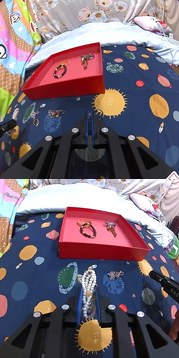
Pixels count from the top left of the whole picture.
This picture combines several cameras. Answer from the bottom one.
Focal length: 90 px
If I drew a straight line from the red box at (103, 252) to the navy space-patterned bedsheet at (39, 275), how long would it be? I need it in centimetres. 15.1 centimetres.
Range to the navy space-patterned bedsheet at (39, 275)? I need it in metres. 0.177 metres.
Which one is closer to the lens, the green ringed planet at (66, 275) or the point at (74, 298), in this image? The point at (74, 298).
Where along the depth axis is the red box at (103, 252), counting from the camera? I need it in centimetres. 21.2 centimetres.
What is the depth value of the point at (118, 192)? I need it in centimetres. 87.4 centimetres.
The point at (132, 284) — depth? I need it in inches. 8.3 inches.
